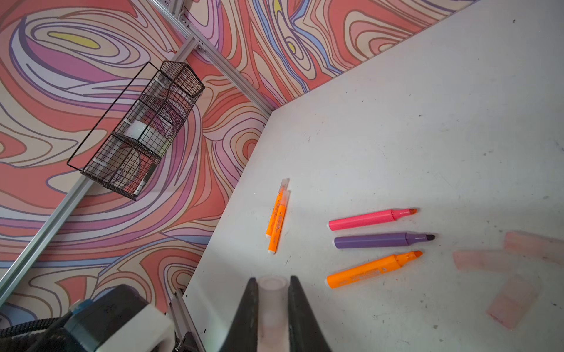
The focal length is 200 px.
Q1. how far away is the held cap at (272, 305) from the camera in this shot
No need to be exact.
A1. 8 centimetres

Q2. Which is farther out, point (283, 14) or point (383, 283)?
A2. point (283, 14)

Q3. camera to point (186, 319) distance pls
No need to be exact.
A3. 52 centimetres

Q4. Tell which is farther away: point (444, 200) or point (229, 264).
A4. point (229, 264)

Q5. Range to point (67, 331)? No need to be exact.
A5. 10 centimetres

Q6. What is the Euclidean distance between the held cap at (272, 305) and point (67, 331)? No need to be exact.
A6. 11 centimetres

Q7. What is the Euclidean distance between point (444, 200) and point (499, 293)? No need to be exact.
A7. 9 centimetres

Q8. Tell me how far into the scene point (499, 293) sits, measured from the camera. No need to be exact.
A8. 17 centimetres

